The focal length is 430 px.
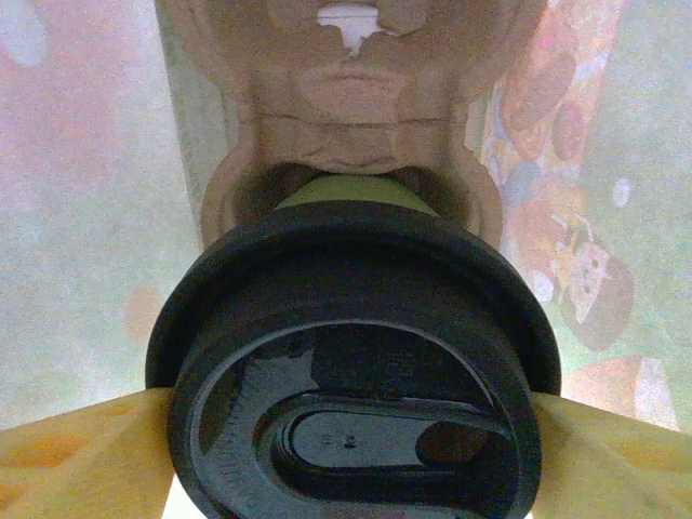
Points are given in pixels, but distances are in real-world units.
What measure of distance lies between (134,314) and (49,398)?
0.090 meters

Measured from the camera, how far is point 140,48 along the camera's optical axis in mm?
162

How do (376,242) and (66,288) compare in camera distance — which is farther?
(66,288)

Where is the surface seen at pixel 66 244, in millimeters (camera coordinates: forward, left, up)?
(202, 133, 7)

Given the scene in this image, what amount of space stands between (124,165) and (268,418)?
150 millimetres

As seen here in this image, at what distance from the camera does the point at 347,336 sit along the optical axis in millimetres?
73

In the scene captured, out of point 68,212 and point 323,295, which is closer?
point 323,295

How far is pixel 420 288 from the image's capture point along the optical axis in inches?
2.83

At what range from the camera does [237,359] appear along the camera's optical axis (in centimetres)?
7.1

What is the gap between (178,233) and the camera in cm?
19.8

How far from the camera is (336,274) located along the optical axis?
0.072 meters

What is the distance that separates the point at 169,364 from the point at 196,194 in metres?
0.116

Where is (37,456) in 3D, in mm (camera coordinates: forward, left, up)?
(69, 50, -32)

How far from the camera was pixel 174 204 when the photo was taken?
0.627ft

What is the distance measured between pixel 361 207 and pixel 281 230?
0.051ft

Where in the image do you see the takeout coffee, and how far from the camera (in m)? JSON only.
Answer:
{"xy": [357, 378], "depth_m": 0.075}

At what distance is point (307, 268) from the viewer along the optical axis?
75 millimetres

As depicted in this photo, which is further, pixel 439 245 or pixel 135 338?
pixel 135 338

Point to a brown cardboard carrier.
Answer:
(351, 97)
